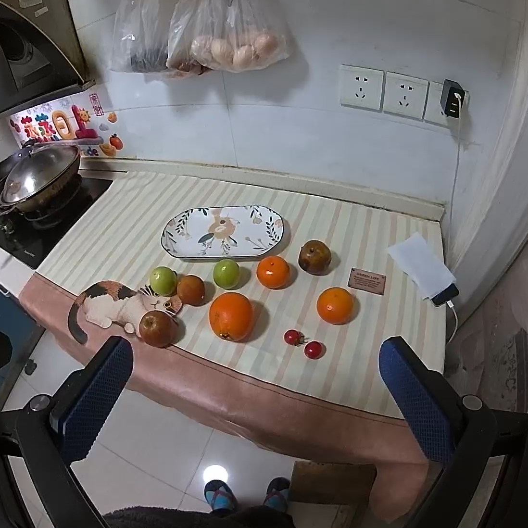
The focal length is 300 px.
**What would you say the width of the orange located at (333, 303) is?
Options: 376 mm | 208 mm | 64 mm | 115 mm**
64 mm

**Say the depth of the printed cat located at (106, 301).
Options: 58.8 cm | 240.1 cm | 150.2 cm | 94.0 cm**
58.8 cm

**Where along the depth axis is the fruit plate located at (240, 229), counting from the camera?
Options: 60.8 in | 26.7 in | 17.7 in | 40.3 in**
26.7 in

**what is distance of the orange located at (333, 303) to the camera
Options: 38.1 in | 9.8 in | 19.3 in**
19.3 in

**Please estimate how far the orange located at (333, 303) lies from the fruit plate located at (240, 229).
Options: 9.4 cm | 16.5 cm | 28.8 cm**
28.8 cm

